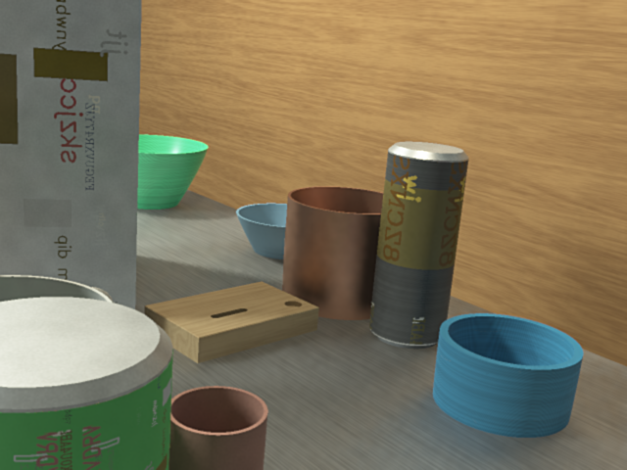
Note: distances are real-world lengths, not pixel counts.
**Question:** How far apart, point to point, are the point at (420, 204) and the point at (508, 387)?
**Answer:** roughly 13.5 cm

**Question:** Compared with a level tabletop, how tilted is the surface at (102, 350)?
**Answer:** roughly 0 deg

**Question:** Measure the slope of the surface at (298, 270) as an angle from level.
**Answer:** roughly 89 deg

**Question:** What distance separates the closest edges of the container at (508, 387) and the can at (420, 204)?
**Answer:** roughly 3.6 cm

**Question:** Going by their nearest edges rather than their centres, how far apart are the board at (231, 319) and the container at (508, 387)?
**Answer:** roughly 10.1 cm

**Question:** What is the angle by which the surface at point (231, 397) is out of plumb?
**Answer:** roughly 0 deg

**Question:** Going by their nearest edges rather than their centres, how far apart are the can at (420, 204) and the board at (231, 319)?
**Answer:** roughly 3.7 cm

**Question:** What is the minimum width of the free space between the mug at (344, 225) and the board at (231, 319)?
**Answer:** roughly 1.4 cm

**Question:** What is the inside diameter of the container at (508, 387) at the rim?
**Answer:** roughly 7.1 cm

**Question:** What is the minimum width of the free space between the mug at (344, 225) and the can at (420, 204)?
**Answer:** roughly 0.8 cm

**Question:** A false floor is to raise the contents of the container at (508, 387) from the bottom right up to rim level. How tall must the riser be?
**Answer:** roughly 3.8 cm

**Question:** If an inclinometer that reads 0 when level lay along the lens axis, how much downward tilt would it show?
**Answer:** roughly 15 deg

